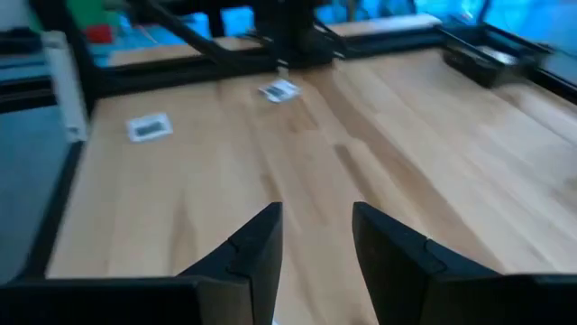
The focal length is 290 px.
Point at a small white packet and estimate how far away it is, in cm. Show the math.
Location: (151, 126)
Edges: (128, 131), (170, 123)
Span in the image = sqrt((170 - 128)^2 + (131 - 123)^2) = 43 px
True span ≈ 5.6 cm
Distance from the camera = focal length * true span / span in the image = 290 * 5.6 / 43 = 37.8 cm
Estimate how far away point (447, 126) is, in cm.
41.6
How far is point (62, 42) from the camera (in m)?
0.394
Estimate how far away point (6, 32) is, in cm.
263.0
